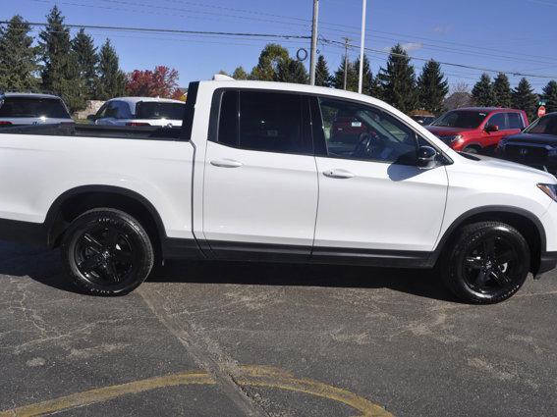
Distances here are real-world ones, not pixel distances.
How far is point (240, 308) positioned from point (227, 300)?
22cm

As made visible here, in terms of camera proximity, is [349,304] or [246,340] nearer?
[246,340]

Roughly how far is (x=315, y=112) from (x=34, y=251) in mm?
3580

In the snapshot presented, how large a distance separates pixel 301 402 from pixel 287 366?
1.46 ft

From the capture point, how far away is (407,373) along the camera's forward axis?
3598mm

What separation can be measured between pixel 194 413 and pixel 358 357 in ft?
4.18

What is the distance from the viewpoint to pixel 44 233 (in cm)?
460

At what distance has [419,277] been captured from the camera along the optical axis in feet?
18.7

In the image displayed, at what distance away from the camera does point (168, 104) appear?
1408 centimetres

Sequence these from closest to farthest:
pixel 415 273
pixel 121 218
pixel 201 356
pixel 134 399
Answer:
pixel 134 399
pixel 201 356
pixel 121 218
pixel 415 273

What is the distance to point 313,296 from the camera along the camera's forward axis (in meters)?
4.95

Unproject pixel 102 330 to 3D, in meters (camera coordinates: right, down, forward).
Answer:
(-1.32, 0.92, 4.07)

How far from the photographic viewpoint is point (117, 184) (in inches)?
176

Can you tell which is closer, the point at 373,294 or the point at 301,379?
the point at 301,379

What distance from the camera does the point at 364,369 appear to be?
363cm

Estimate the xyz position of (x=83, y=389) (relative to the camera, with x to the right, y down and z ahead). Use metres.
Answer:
(-1.17, 1.09, 3.25)

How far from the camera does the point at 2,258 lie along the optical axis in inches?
226

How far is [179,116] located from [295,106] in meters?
10.1

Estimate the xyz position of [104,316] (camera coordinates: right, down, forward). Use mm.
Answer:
(-1393, 866, 4333)

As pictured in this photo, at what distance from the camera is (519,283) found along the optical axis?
16.1ft

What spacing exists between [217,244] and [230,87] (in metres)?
1.35

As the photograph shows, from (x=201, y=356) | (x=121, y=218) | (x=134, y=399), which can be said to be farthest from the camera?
(x=121, y=218)
